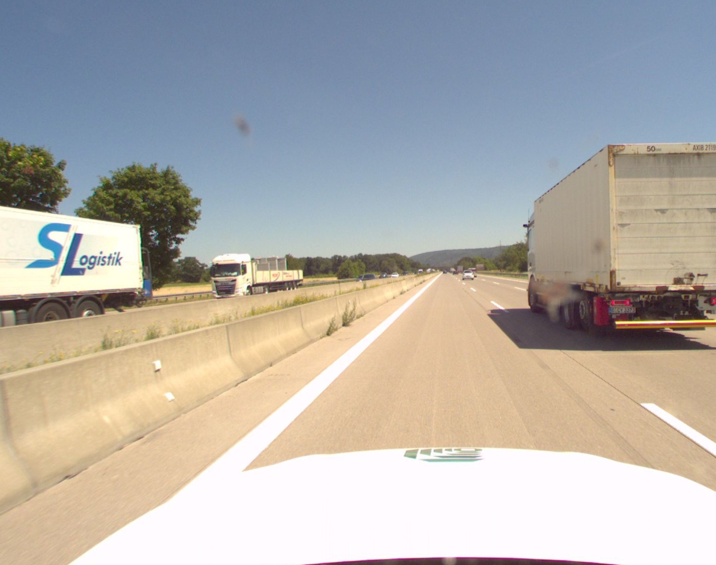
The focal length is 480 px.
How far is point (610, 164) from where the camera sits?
26.3 feet

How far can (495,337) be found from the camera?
34.3ft

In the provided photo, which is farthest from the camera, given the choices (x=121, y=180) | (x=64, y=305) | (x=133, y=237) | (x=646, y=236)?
(x=121, y=180)

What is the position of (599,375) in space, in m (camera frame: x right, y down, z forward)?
(3.44, 1.30, 6.35)

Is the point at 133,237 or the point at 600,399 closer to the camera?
the point at 600,399

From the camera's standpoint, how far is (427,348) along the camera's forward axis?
30.6 feet

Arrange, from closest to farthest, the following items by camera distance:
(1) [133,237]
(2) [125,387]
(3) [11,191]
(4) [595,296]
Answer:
(2) [125,387] → (4) [595,296] → (1) [133,237] → (3) [11,191]

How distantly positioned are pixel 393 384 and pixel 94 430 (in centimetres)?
336

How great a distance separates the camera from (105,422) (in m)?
4.71

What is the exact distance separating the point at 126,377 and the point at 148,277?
15.5 meters

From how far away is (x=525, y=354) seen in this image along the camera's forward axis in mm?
8233

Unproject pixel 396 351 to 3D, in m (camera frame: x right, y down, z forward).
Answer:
(0.81, 1.29, 9.17)

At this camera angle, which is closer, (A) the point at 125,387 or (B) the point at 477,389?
(A) the point at 125,387

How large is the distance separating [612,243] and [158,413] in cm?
737

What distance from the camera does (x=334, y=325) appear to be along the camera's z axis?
1216 centimetres

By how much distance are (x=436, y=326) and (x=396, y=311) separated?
4.85m

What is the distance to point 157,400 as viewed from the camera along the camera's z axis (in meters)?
5.46

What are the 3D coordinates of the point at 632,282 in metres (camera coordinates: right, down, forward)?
(4.47, 0.01, 7.15)

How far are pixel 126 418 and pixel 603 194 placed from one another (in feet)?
26.4

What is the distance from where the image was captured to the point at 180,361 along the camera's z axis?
6.10 meters

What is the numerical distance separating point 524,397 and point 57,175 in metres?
34.9

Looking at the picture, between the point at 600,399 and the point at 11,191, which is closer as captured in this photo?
the point at 600,399

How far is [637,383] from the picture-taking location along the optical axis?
18.9 ft
